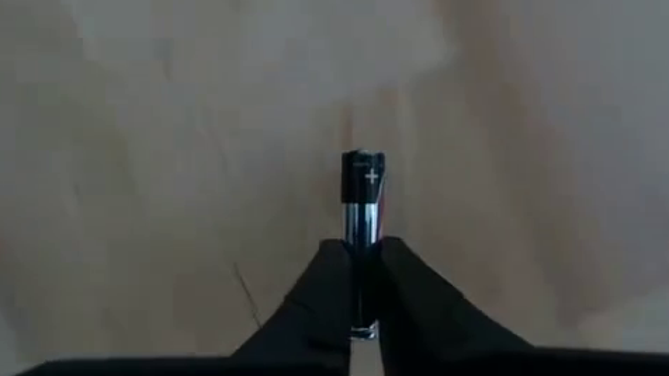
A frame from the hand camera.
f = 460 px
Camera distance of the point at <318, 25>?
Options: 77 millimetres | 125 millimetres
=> 125 millimetres
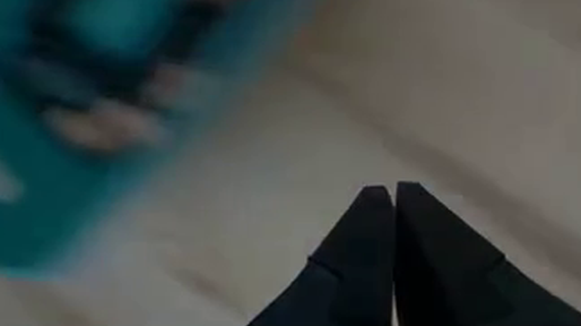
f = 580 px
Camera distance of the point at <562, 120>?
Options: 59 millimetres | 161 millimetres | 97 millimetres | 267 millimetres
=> 161 millimetres
